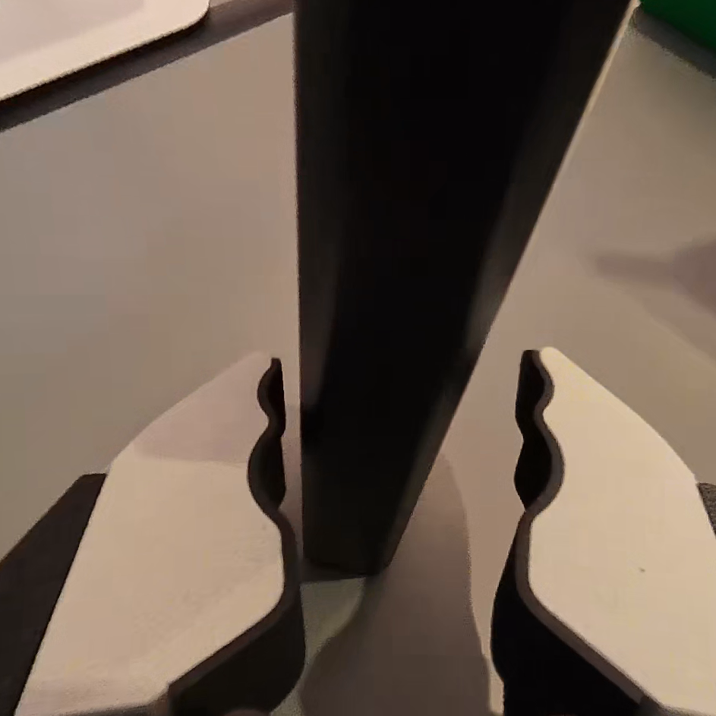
From where this photo was taken, how far away is the tall black hub @ x=455, y=64? In metres, please. Return JSON.
=> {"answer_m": 0.057}
If you stretched a string from point x=647, y=351 straight to the tall black hub @ x=455, y=64, how long would it be? In metres, please. Return JSON.
=> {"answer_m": 0.181}
the camera and point x=39, y=175 more than 0.5 m apart? Return JSON.
=> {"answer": false}
Find the distance between point x=418, y=440 and the camera. In metres, please. Return JSON.
=> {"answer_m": 0.107}
